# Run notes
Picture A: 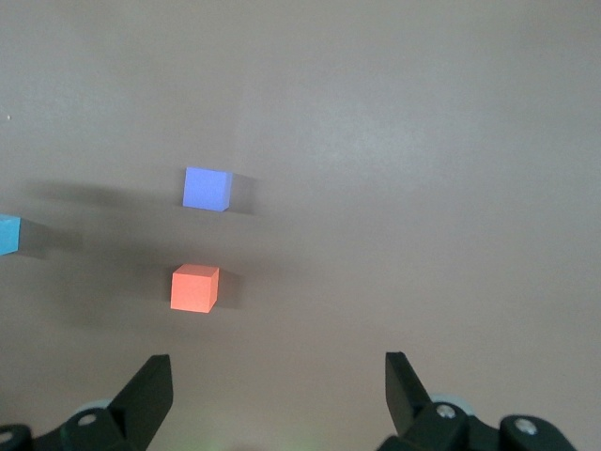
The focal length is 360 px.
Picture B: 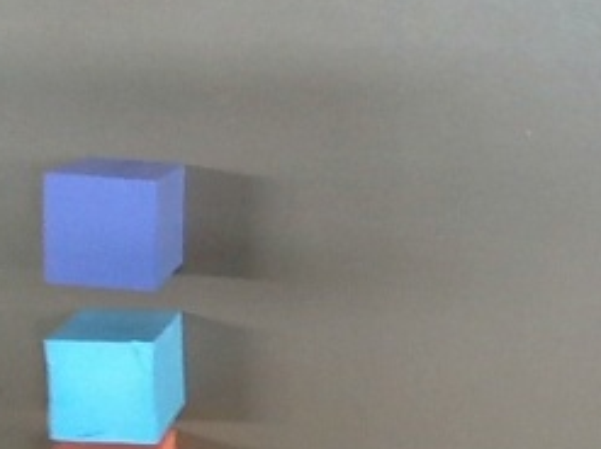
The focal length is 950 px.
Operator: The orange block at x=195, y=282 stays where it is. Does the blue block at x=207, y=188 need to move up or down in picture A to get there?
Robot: down
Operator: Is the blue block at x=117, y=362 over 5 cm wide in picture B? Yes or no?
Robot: yes
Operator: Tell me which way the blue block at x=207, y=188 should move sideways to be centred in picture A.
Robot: right
